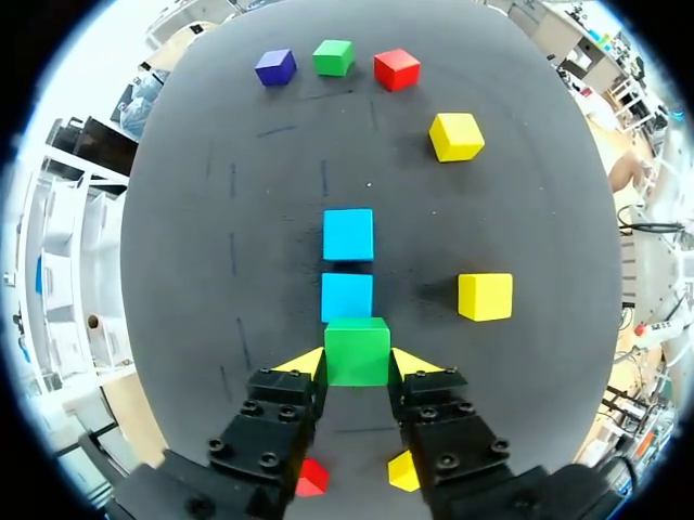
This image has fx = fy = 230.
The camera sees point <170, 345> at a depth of 17.1 centimetres.
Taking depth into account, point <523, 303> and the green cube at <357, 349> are 15.2 centimetres apart.
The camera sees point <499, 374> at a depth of 15.3 centimetres.
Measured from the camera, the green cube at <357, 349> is 9.7 centimetres away.
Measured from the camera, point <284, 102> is 17.3 centimetres away.
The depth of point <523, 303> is 15.4 centimetres.
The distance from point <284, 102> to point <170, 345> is 27.5 centimetres.
